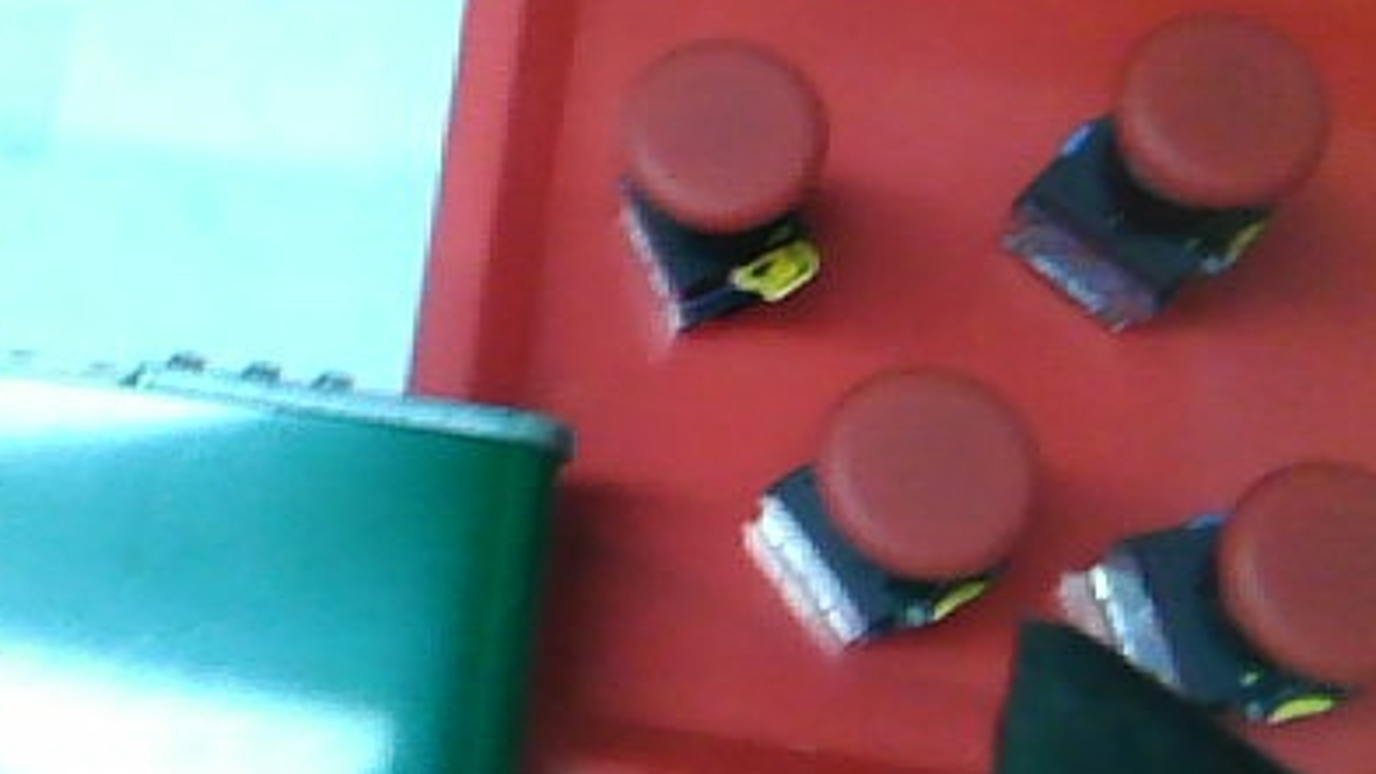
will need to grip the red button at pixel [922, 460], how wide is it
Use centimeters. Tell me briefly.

About 3.7 centimeters across.

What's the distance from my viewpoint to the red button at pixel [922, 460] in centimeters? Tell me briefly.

Estimated at 30.0 centimeters.

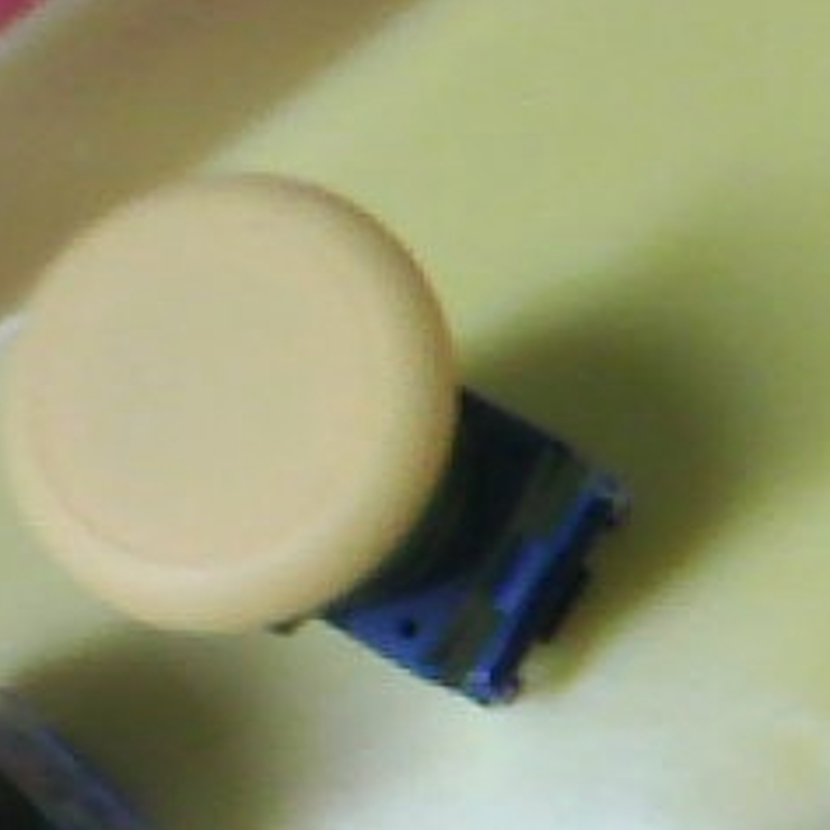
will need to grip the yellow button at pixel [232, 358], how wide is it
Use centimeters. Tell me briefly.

About 3.8 centimeters across.

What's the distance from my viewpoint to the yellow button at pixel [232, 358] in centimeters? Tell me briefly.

Estimated at 14.4 centimeters.

